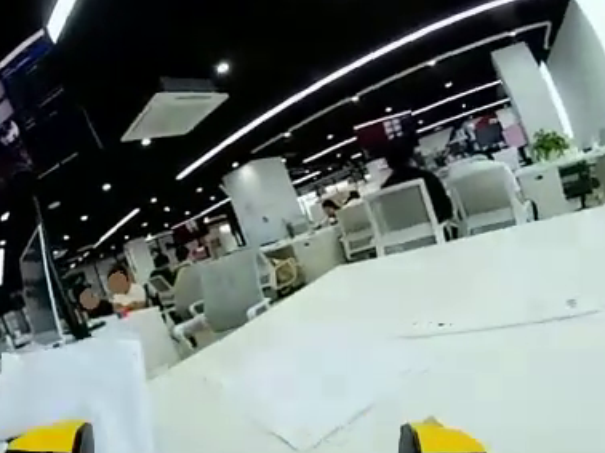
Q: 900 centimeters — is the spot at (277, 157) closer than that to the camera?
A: Yes
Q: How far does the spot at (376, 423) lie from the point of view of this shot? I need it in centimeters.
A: That's 27 centimeters.
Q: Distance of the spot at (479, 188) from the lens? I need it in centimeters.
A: Maybe 210 centimeters.
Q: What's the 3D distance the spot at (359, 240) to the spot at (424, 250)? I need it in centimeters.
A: Best guess: 281 centimeters.
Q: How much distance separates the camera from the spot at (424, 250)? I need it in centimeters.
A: About 94 centimeters.
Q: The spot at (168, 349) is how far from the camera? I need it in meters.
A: 1.97 meters, roughly.
